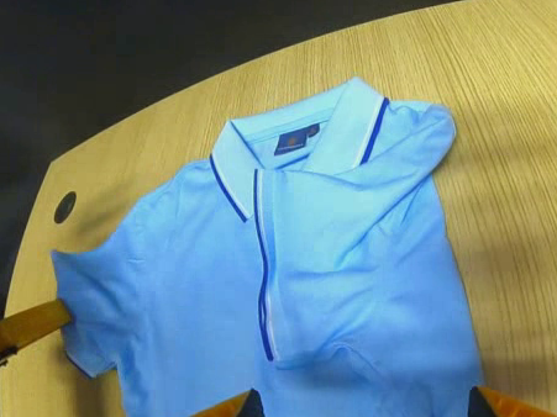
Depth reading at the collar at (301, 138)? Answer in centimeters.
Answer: 33.8 cm
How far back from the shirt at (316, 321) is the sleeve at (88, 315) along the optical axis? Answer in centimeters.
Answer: 11.5 cm
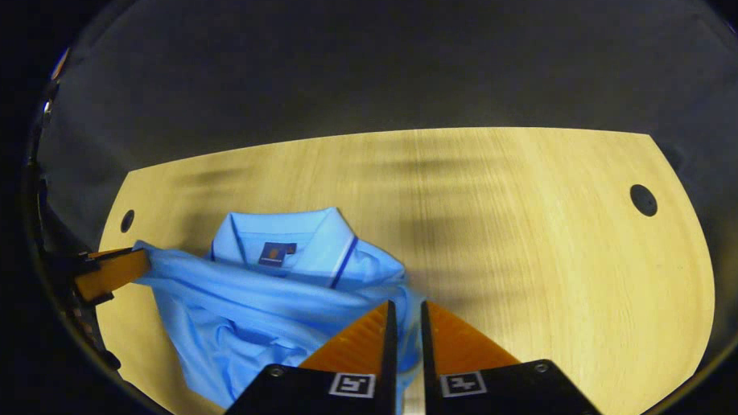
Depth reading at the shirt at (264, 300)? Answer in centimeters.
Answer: 22.6 cm
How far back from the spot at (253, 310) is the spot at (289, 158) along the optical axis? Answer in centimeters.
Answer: 14.5 cm
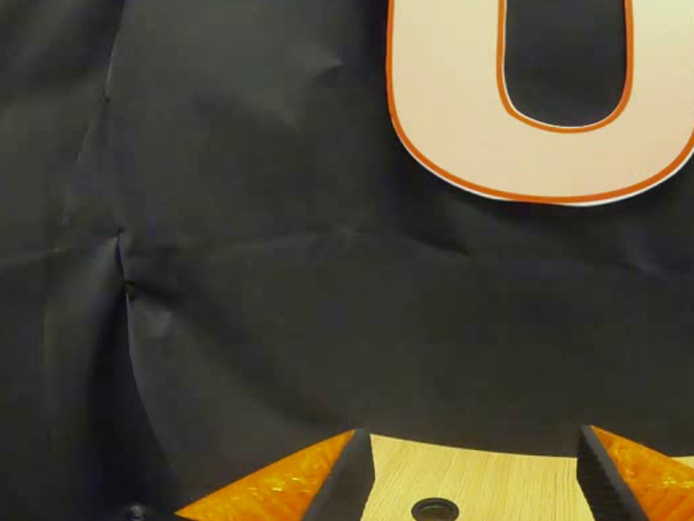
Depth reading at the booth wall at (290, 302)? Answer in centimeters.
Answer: 48.4 cm
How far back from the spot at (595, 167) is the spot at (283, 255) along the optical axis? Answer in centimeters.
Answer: 16.2 cm
